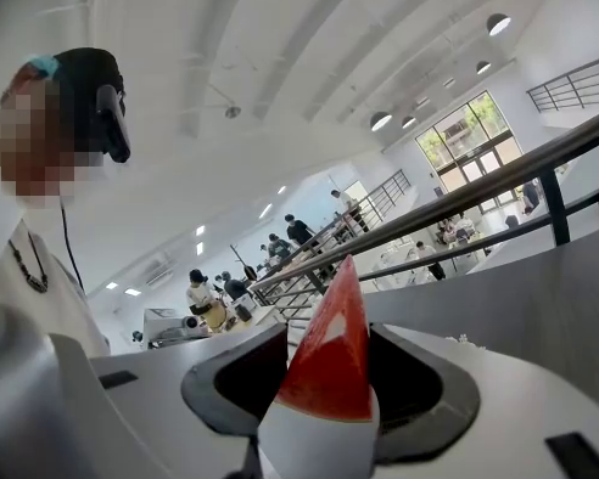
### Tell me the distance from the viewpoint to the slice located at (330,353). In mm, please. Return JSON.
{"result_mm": 74}

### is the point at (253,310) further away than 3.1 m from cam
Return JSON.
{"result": false}

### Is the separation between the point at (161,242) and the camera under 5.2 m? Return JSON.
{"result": true}

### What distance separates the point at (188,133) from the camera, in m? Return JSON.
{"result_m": 2.521}

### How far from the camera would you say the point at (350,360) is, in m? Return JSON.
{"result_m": 0.071}

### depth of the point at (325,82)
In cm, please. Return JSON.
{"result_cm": 303.3}

